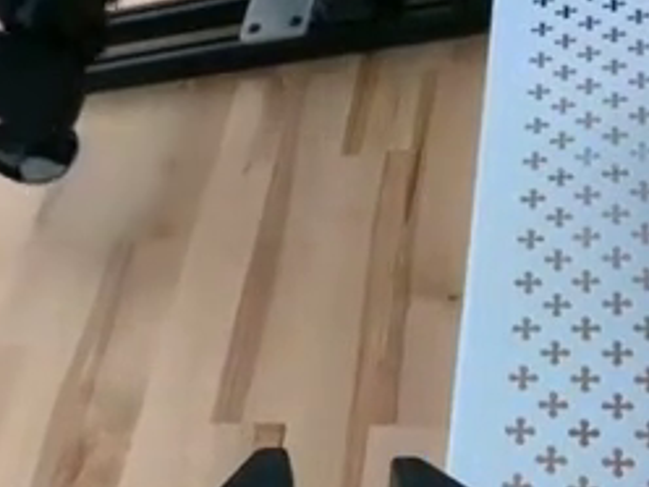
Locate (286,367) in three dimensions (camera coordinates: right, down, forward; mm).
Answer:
(-21, 66, 447)

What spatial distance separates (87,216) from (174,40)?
0.173m

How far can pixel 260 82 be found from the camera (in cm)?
60.5

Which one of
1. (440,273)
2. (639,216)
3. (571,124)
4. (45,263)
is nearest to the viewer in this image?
(639,216)

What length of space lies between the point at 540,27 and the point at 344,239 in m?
0.199

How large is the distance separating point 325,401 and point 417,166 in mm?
160

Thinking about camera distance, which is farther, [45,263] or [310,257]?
[45,263]

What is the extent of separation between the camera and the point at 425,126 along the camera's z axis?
1.739 feet

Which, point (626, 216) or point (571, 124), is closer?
point (626, 216)

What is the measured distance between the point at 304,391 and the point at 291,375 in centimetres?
1.3

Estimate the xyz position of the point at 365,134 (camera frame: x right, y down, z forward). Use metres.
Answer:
(0.024, -0.066, 0.542)

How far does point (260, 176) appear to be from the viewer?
1.790ft

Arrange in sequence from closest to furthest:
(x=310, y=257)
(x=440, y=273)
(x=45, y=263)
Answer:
(x=440, y=273) → (x=310, y=257) → (x=45, y=263)

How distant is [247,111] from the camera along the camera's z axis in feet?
1.940

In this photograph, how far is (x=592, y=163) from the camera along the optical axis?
0.904 ft

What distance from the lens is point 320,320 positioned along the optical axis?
461mm

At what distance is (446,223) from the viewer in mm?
479

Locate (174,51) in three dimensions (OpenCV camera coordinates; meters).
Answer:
(-0.111, -0.139, 0.633)

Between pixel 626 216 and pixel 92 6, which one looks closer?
pixel 626 216

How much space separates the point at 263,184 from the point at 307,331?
4.75 inches

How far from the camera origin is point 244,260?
0.503 m

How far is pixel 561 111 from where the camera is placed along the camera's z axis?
11.51 inches
